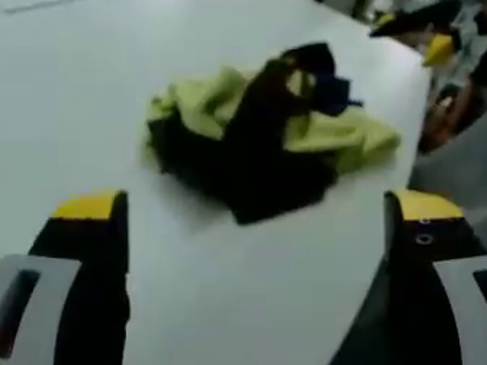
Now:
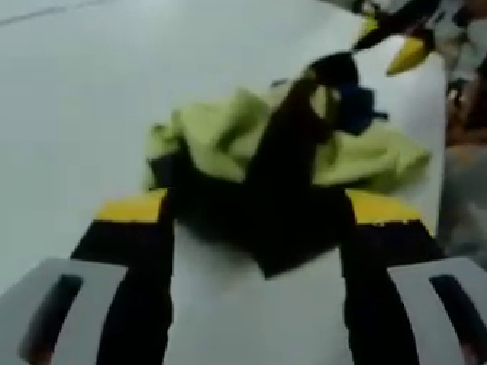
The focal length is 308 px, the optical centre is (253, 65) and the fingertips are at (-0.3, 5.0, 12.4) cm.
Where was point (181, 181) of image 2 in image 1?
[171, 140]
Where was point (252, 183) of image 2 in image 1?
[228, 141]
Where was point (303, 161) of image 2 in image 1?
[275, 128]
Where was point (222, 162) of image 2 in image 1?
[206, 123]
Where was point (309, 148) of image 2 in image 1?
[281, 118]
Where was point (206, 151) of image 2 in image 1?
[194, 113]
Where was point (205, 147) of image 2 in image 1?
[193, 109]
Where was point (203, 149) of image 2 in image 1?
[191, 111]
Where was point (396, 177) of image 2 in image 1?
[363, 154]
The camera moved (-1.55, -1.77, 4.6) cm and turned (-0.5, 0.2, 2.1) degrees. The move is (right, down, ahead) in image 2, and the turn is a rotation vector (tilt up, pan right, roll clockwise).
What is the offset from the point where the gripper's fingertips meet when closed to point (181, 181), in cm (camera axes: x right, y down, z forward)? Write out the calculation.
In image 1: (171, 140)
Lens distortion: too large to triangulate
Estimated depth ~ 19.8 cm
Right of the camera ~ -5.0 cm
Down from the camera ~ 8.0 cm
From the fingertips = (right, down, depth) - fingertips = (-5.0, 8.0, 19.8) - (-0.3, 5.0, 12.4) = (-4.7, 3.0, 7.4) cm
Is that point where the fingertips would close? no
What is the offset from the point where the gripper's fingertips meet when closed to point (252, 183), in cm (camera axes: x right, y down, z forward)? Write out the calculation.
In image 1: (228, 141)
Lens distortion: too large to triangulate
Estimated depth ~ 18.0 cm
Right of the camera ~ -0.1 cm
Down from the camera ~ 7.3 cm
From the fingertips = (right, down, depth) - fingertips = (-0.1, 7.3, 18.0) - (-0.3, 5.0, 12.4) = (0.2, 2.3, 5.6) cm
Is that point where the fingertips would close? no
